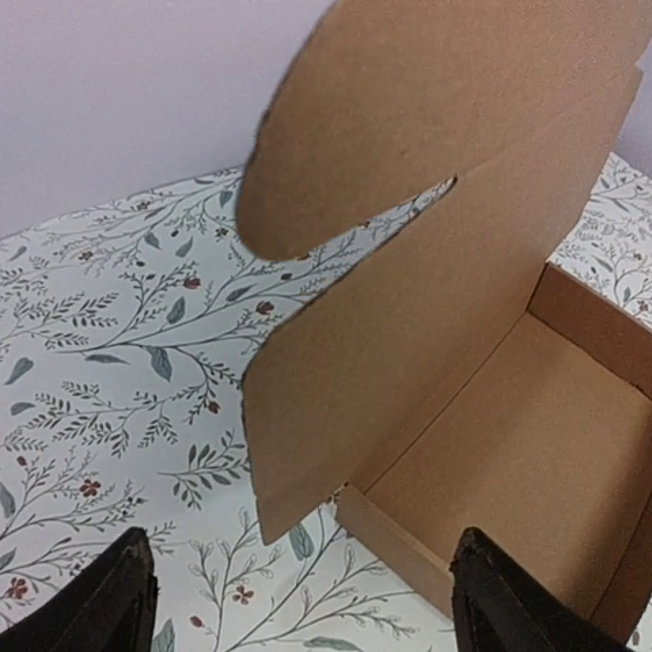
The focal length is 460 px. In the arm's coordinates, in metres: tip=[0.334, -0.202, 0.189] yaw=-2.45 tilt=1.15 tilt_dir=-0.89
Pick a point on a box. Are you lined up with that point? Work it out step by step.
Box: pixel (549, 458)
Spot straight below the gripper: (296, 618)
Offset right in the picture ≈ 0.184 m
Offset up in the picture ≈ 0.097 m
Picture right, in the arm's axes = (cos(yaw), sin(yaw)) = (cos(-2.45), sin(-2.45)) = (-0.770, -0.638)
Picture up, in the arm's axes = (-sin(yaw), cos(yaw)) = (0.638, -0.770)
Move = offset right * picture right + offset up * picture up = 0.184 * (-0.770, -0.638) + 0.097 * (0.638, -0.770) = (-0.080, -0.192) m
Goal = tip + move = (0.334, -0.202) + (-0.080, -0.192) = (0.254, -0.394) m
Distance to move = sqrt((-0.080)^2 + (-0.192)^2) = 0.208 m
Lined up (within 0.02 m)? 0.208 >= 0.02, so no
